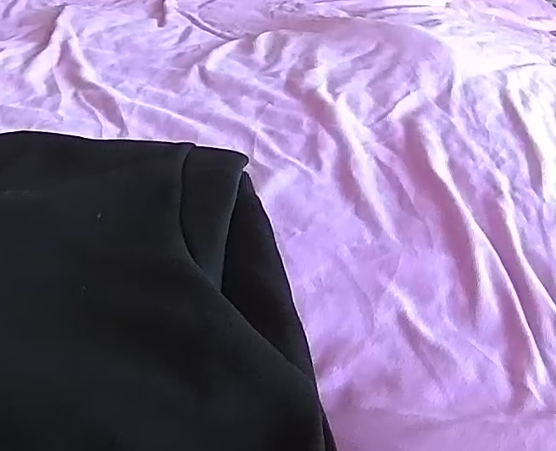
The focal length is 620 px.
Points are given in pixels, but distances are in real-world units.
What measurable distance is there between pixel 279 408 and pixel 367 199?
0.924ft

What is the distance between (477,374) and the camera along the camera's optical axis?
1.171 feet

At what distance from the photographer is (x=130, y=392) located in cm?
25.5

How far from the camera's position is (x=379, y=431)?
0.996ft

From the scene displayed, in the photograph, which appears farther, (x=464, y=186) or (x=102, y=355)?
(x=464, y=186)

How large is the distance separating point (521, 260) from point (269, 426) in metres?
0.295

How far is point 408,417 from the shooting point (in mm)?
317

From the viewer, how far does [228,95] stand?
662mm

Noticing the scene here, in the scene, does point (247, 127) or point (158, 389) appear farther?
point (247, 127)

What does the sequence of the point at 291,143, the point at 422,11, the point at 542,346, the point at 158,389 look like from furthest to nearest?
1. the point at 422,11
2. the point at 291,143
3. the point at 542,346
4. the point at 158,389

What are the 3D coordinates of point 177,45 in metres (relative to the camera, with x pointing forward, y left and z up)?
(0.821, 0.125, 0.246)

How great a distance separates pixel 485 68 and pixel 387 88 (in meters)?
0.231

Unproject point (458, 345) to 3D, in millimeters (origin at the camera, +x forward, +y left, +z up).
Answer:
(377, -114, -70)

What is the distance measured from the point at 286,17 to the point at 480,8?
0.580 m

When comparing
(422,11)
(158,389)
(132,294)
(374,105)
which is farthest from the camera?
(422,11)

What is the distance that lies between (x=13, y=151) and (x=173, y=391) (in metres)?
0.260

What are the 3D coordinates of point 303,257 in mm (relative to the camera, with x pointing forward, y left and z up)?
(429, -17, -21)

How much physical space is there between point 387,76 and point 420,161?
215 mm

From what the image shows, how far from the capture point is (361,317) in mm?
385

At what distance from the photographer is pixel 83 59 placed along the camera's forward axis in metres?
0.719

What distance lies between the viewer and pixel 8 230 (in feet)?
1.136

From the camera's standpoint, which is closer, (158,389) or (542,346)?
(158,389)

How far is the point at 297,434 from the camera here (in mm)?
249
